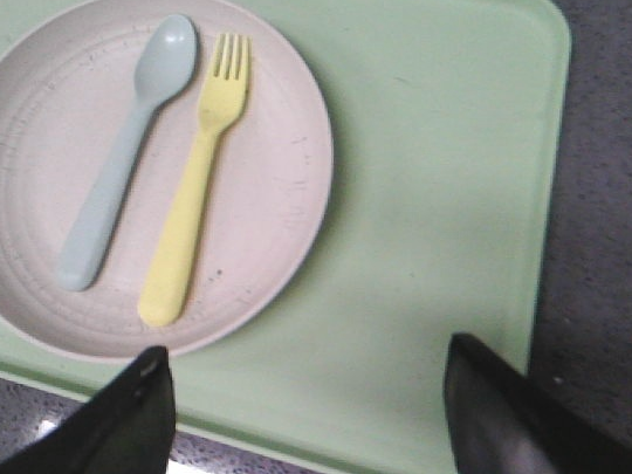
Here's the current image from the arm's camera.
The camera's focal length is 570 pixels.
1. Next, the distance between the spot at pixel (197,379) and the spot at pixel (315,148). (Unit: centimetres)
roughly 12.9 centimetres
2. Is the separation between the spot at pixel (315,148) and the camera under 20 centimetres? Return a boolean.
false
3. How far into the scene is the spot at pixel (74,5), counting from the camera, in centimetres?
roughly 31.3 centimetres
